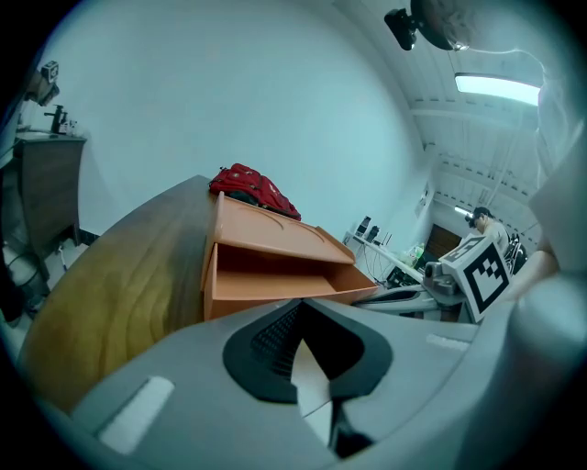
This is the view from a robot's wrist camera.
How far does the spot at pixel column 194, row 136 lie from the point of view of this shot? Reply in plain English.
From the viewpoint of this photo, the spot at pixel column 194, row 136 is 580 millimetres away.
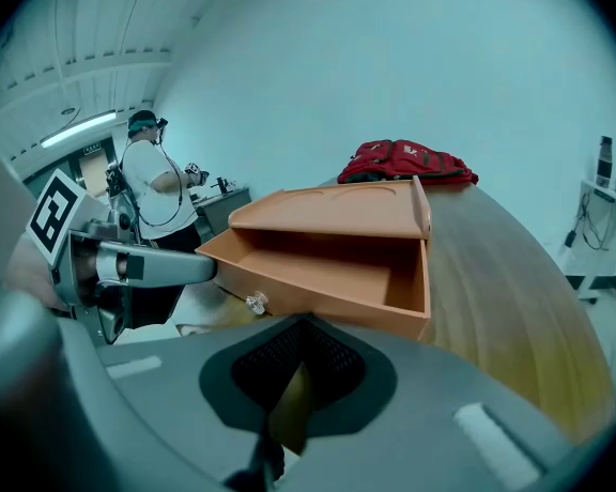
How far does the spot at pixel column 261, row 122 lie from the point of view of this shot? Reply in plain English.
From the viewpoint of this photo, the spot at pixel column 261, row 122 is 950 millimetres away.
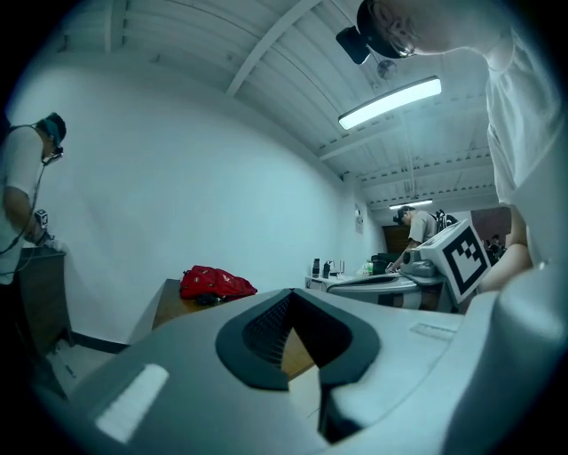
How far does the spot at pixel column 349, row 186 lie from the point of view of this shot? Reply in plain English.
From the viewpoint of this photo, the spot at pixel column 349, row 186 is 2634 millimetres away.
